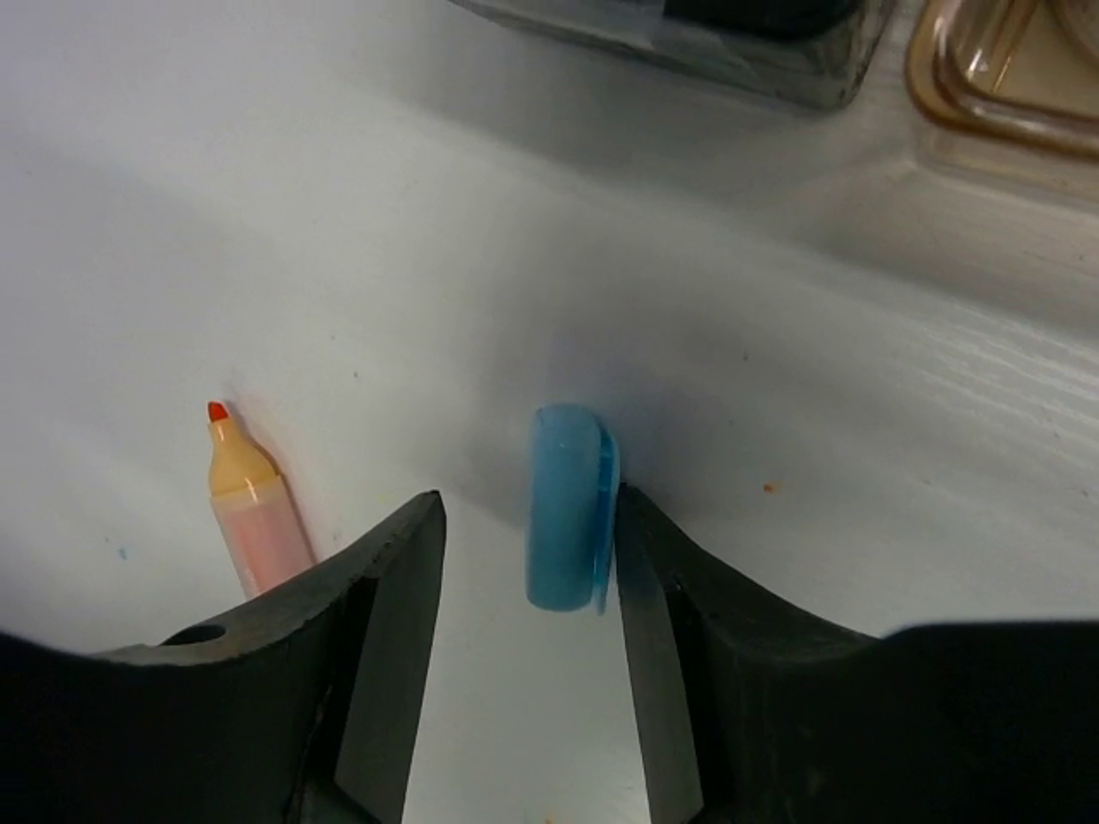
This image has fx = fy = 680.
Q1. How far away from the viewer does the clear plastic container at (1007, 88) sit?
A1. Roughly 4 inches from the viewpoint.

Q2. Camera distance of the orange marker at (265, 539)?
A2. The camera is 7 inches from the orange marker at (265, 539).

